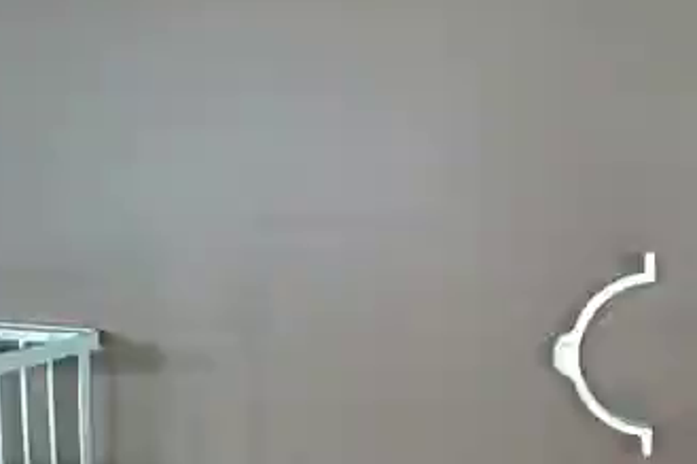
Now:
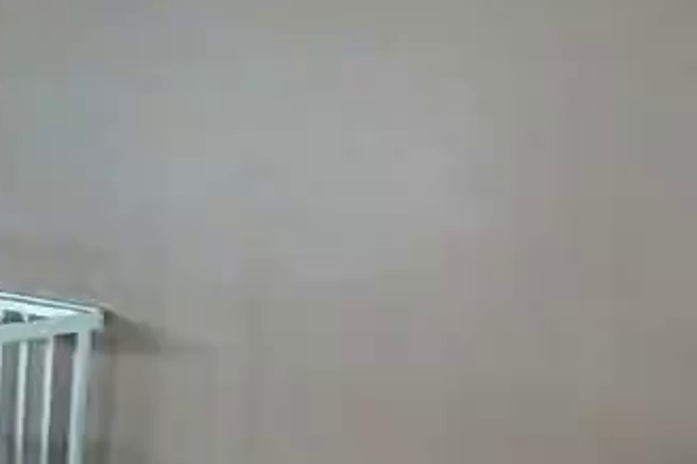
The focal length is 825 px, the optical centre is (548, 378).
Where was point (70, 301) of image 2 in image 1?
[65, 325]
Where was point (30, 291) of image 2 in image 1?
[22, 318]
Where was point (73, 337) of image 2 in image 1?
[73, 360]
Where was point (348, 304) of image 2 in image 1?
[349, 301]
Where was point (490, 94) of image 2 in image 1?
[472, 79]
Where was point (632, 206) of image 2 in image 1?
[622, 179]
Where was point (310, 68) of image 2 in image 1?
[288, 68]
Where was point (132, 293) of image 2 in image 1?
[128, 311]
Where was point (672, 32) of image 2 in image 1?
[646, 3]
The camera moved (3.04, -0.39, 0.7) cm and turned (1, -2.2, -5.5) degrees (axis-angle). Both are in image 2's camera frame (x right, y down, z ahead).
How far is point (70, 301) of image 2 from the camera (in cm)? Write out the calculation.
Same point in image 1: (65, 325)
Lens distortion: small
With the camera's turn undone = (65, 325) rotated by (-1, 2.2, 5.5) degrees = (114, 297)
Parallax in x = 114 − 70 = 44 px
Pixels from centre = 114 − 548 = -434 px
Depth = (focal length × move right − pixels from centre × move ahead) ÷ parallax = (825 × 3.04 − (-434) × 0.7) ÷ 44 = (2508 − (-303.8)) ÷ 44 = 2811.8 ÷ 44 = 63.9 cm
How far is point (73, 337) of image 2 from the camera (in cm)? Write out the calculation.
Same point in image 1: (73, 360)
Lens distortion: small
With the camera's turn undone = (73, 360) rotated by (-1, 2.2, 5.5) degrees = (118, 332)
Parallax in x = 118 − 73 = 45 px
Pixels from centre = 118 − 548 = -430 px
Depth = (focal length × move right − pixels from centre × move ahead) ÷ parallax = (825 × 3.04 − (-430) × 0.7) ÷ 45 = (2508 − (-301)) ÷ 45 = 2809 ÷ 45 = 62.4 cm
